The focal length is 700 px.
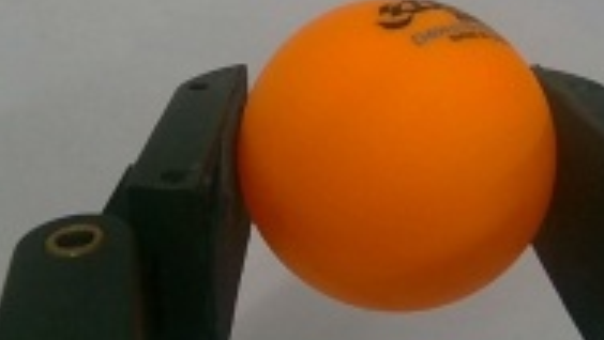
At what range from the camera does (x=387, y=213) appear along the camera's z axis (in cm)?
7.1

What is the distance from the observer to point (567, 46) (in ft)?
0.660

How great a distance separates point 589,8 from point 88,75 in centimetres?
14.8

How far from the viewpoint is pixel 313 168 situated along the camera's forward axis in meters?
0.073

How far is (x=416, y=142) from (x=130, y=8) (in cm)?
13.1

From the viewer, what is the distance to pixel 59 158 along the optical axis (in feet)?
0.534

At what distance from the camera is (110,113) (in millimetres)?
169

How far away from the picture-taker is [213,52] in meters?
0.180

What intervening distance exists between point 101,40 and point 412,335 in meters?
0.105

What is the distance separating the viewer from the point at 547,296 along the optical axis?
0.558 ft

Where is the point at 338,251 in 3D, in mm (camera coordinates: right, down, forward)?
(4, 9, 75)

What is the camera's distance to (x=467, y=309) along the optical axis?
0.543 ft

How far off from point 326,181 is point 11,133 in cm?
11.5

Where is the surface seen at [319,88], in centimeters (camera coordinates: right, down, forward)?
(0.2, -0.8, 7.1)

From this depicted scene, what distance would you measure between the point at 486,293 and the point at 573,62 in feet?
0.251

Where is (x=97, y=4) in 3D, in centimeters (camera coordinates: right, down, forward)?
(-5.3, -4.3, 18.0)

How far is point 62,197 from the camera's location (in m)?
0.159
